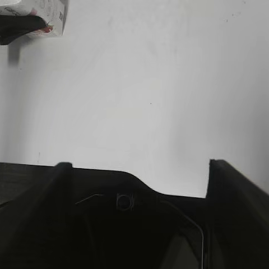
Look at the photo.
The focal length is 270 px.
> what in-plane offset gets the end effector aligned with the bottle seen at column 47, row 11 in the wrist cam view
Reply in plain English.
Move 11.5 cm left and 5.9 cm up.
